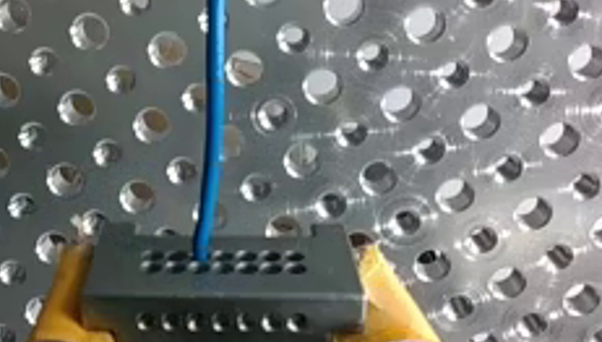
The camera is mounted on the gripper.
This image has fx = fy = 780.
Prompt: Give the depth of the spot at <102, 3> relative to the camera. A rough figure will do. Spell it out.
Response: One hundred ninety millimetres.

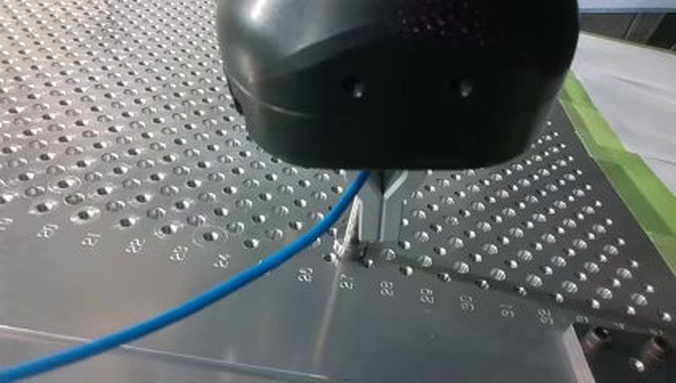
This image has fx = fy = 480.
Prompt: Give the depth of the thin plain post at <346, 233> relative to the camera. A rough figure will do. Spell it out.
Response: Two hundred forty-five millimetres.

